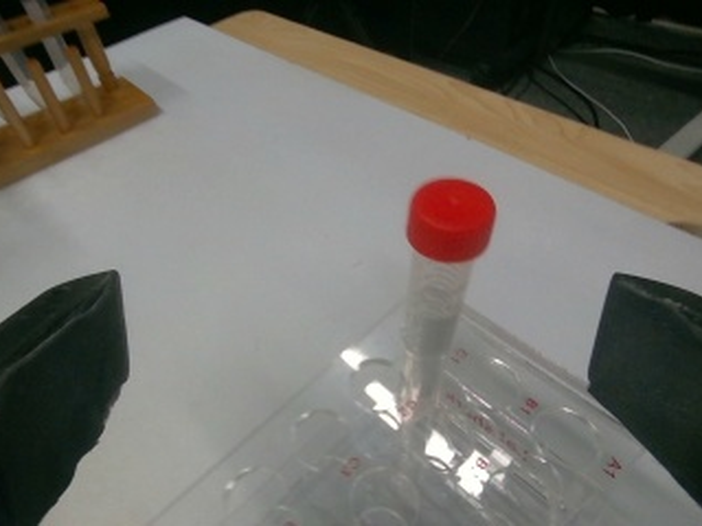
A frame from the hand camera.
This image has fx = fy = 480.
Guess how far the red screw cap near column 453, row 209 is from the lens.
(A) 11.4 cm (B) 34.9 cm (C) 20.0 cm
(A) 11.4 cm
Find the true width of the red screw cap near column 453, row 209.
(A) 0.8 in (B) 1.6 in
(A) 0.8 in
